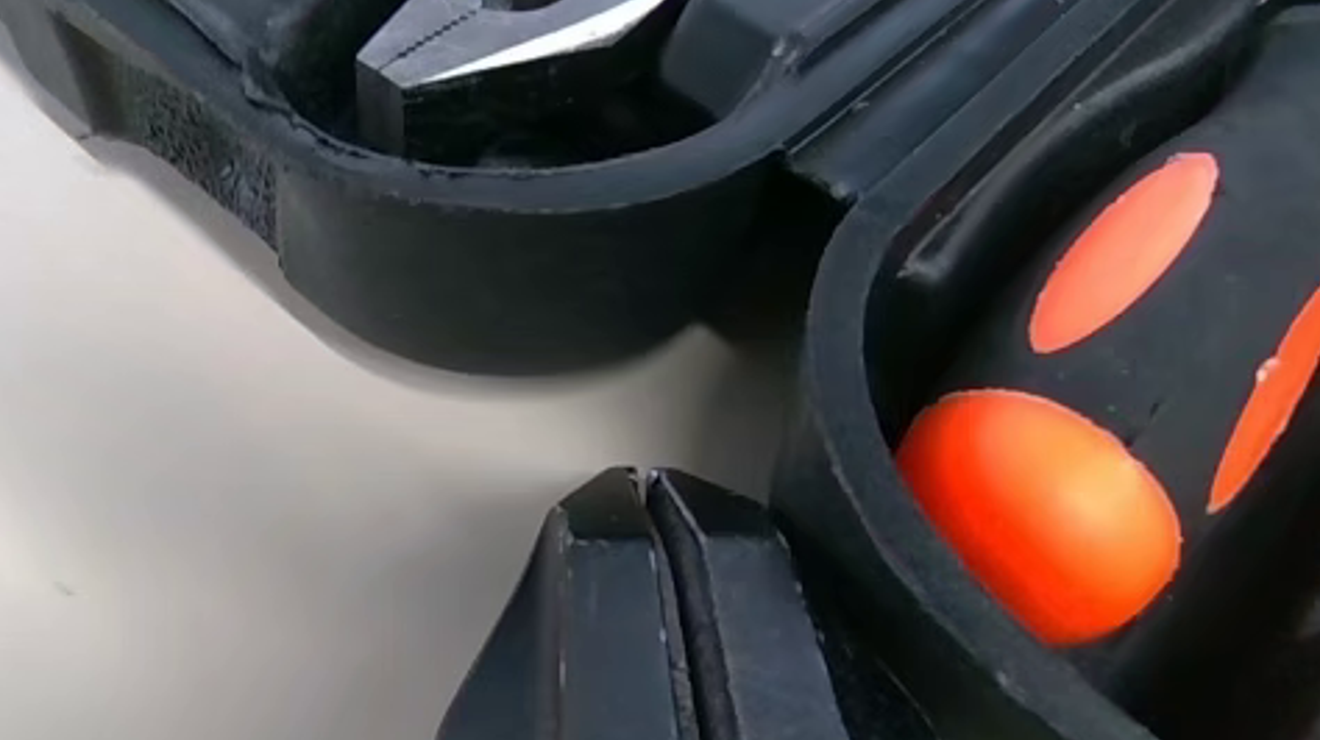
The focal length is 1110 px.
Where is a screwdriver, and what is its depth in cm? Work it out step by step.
Location: (1123, 393)
Edge pixels: (1092, 209), (1305, 387)
Size in the image = sqrt((1305 - 1092)^2 + (387 - 209)^2) = 278 px
Real size: about 2.2 cm
Distance = focal length * real size / size in the image = 1110 * 2.2 / 278 = 8.8 cm
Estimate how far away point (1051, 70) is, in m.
0.10
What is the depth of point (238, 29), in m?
0.10
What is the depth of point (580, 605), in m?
0.07
